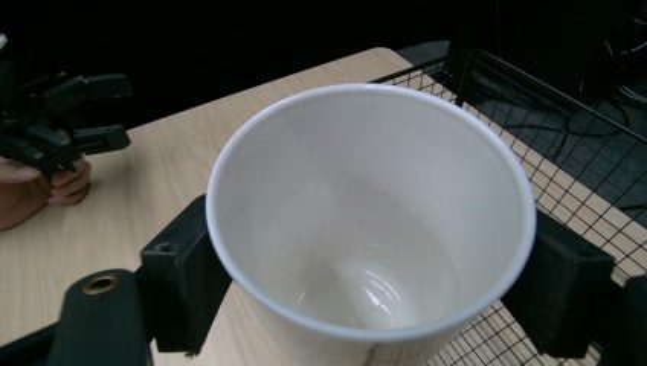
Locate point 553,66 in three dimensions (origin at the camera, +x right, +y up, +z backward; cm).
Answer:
(94.4, 47.8, -134.9)

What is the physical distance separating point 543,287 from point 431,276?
0.04m

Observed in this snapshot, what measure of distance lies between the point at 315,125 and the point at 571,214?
366 mm

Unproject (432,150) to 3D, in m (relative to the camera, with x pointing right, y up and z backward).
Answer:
(0.027, 0.008, -0.083)

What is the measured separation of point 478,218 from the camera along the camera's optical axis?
0.259 ft

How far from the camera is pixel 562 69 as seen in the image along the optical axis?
1332mm

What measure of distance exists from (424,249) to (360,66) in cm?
50.0

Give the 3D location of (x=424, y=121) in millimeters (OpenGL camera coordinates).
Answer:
(24, 15, -79)

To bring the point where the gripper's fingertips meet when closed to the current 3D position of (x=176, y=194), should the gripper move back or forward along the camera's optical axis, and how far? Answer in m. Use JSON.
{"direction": "forward", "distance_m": 0.278}

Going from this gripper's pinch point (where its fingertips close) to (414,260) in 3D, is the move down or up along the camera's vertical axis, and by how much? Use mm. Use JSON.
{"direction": "down", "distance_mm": 19}

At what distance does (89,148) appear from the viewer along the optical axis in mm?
301

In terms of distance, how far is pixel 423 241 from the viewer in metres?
0.10

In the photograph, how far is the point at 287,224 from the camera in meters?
0.10

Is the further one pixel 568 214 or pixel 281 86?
pixel 281 86

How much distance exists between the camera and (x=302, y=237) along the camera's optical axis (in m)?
0.11

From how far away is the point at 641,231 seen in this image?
322 mm

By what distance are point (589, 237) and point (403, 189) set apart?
0.33m

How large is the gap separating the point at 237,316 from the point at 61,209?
0.26 m

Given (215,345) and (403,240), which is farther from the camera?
(215,345)

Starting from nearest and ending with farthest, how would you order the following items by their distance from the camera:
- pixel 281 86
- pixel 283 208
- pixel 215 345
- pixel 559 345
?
pixel 559 345
pixel 283 208
pixel 215 345
pixel 281 86

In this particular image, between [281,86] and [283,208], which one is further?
[281,86]

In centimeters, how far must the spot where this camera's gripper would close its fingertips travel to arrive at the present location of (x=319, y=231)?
1.4

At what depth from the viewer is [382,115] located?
0.271 ft

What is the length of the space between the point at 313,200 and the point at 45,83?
0.39 m

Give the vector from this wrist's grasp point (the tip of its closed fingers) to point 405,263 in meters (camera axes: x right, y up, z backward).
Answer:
(0.019, -0.021, -0.001)

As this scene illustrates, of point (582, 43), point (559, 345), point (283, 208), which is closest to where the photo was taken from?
point (559, 345)

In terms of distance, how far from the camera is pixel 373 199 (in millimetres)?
104
